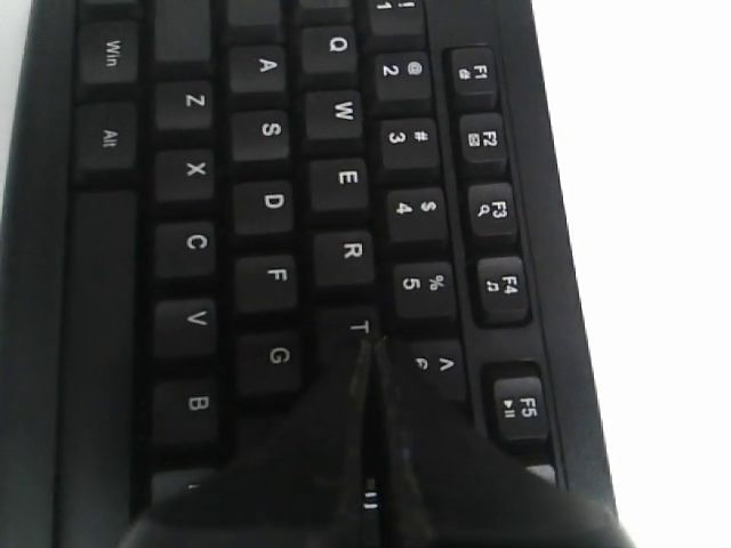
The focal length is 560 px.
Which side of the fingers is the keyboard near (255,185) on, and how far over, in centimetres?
2.8 to the left

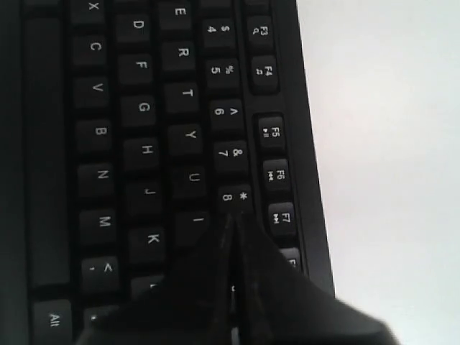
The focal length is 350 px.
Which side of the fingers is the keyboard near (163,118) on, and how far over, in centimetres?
3.0 to the left

